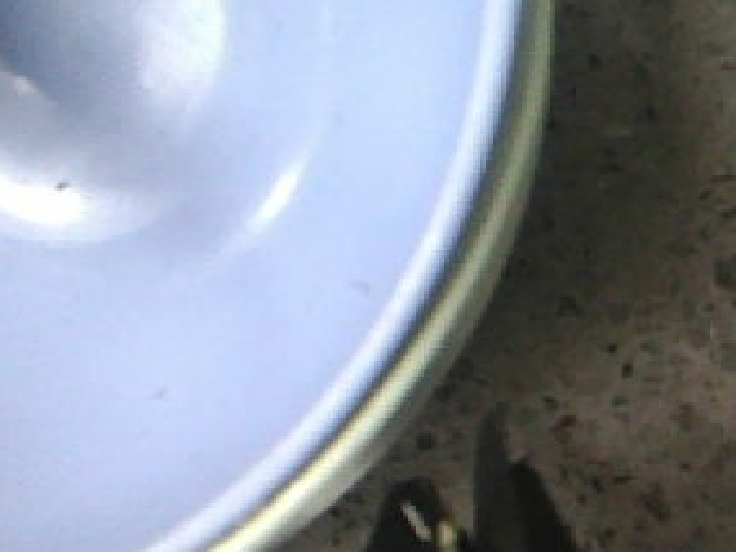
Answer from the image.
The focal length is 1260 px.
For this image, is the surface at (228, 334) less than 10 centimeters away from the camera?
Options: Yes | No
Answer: No
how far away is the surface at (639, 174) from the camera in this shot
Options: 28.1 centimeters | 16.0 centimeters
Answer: 16.0 centimeters
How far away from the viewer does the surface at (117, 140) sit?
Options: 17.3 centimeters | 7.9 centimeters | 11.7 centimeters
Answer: 17.3 centimeters
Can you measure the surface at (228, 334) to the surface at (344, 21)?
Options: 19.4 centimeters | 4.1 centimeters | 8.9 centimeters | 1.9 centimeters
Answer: 4.1 centimeters
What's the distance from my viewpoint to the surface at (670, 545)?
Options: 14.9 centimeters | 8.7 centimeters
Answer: 14.9 centimeters
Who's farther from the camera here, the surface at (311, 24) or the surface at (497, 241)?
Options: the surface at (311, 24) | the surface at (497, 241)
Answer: the surface at (311, 24)
